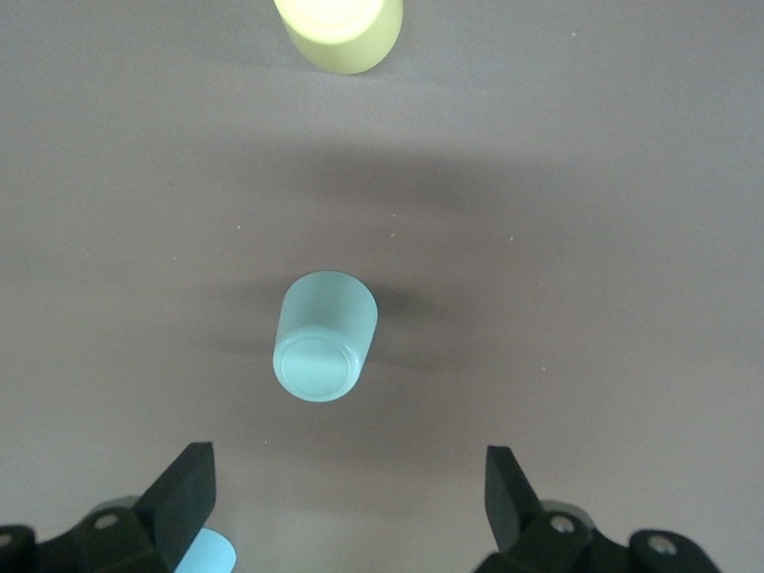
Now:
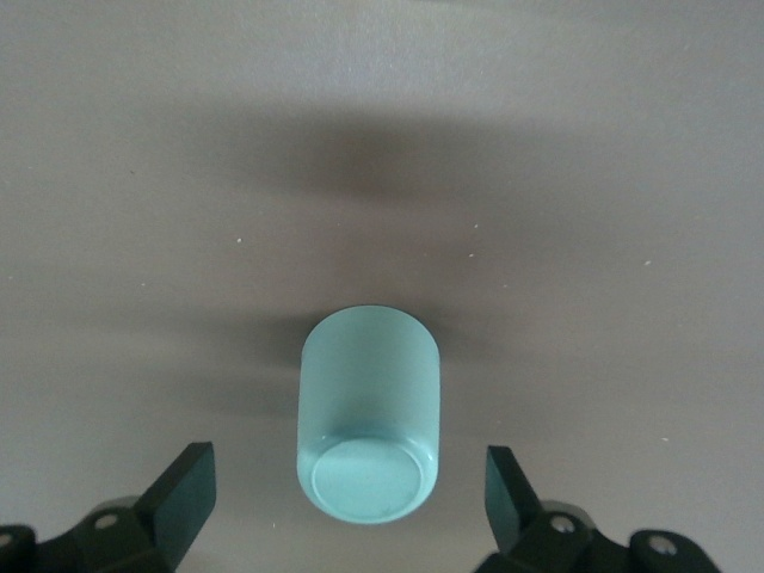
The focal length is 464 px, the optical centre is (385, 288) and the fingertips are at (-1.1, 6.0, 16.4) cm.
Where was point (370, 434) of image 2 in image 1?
[320, 337]
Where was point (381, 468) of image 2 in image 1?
[325, 361]
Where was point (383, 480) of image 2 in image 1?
[327, 370]
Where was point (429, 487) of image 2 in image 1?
[357, 377]
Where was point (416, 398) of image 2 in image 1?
[353, 324]
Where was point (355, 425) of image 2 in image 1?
[309, 332]
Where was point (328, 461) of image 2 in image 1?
[292, 355]
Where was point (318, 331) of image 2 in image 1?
[294, 285]
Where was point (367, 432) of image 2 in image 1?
[317, 336]
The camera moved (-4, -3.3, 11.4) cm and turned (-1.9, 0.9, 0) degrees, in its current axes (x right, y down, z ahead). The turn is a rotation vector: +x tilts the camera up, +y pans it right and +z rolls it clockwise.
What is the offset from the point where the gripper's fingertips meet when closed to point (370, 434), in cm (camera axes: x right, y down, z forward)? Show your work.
Match in image 1: (320, 337)
Lens distortion: small
Corrected for the turn = (320, 337) rotated by (1.9, -0.9, 0) degrees = (313, 322)
Parallax in y = 322 - 434 = -112 px
Pixels from centre = 322 - 288 = 34 px
Depth = (focal length * move down - pixels from centre * move ahead) / parallax = (464 * (-3.3) - 34 * 11.4) / (-112) = (-1531.2 - 387.6) / (-112) = -1918.8 / (-112) = 17.1 cm
Right of the camera = (x - centre x) * depth / focal length = (370 - 385) * 17.1 / 464 = -0.6 cm
Down from the camera = (y - centre y) * depth / focal length = (434 - 288) * 17.1 / 464 = 5.4 cm
Offset = (right, down, depth) - fingertips = (-0.6, 5.4, 17.1) - (-1.1, 6.0, 16.4) = (0.5, -0.6, 0.7) cm
Would the fingertips close on that exact spot? maybe
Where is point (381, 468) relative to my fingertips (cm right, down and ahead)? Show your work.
Match in image 1: (325, 361)
Lens distortion: small
Corrected for the turn = (325, 361) rotated by (1.9, -0.9, 0) degrees = (318, 345)
Parallax in y = 345 - 468 = -123 px
Pixels from centre = 345 - 288 = 57 px
Depth = (focal length * move down - pixels from centre * move ahead) / parallax = (464 * (-3.3) - 57 * 11.4) / (-123) = (-1531.2 - 649.8) / (-123) = -2181 / (-123) = 17.7 cm
Right of the camera = (x - centre x) * depth / focal length = (381 - 385) * 17.7 / 464 = -0.2 cm
Down from the camera = (y - centre y) * depth / focal length = (468 - 288) * 17.7 / 464 = 6.9 cm
Offset = (right, down, depth) - fingertips = (-0.2, 6.9, 17.7) - (-1.1, 6.0, 16.4) = (0.9, 0.9, 1.3) cm
Would the fingertips close on that exact spot? maybe
